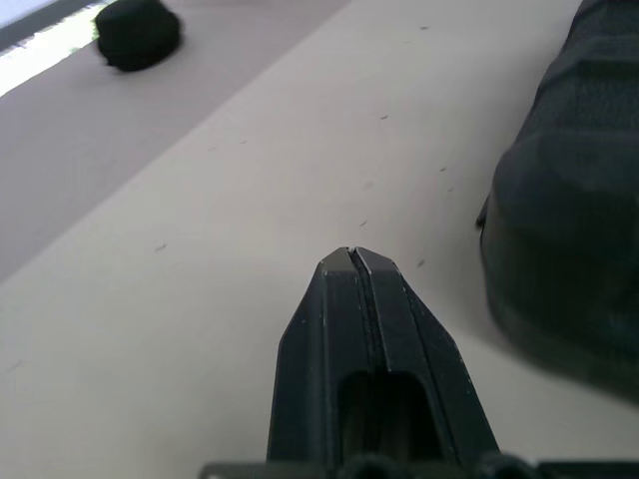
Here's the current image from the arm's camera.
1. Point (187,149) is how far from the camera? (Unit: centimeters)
roughly 25.2 cm
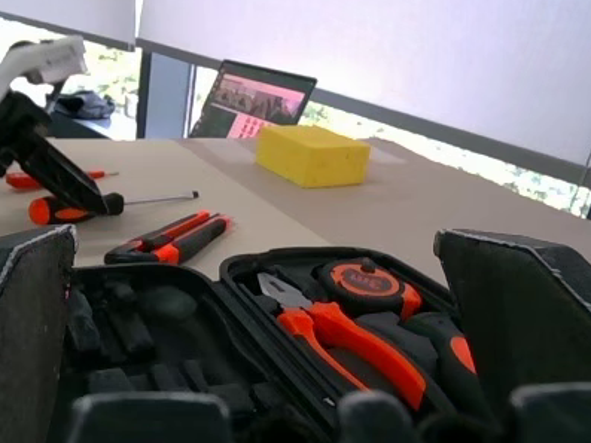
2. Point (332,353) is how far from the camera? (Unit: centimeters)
roughly 31.8 cm
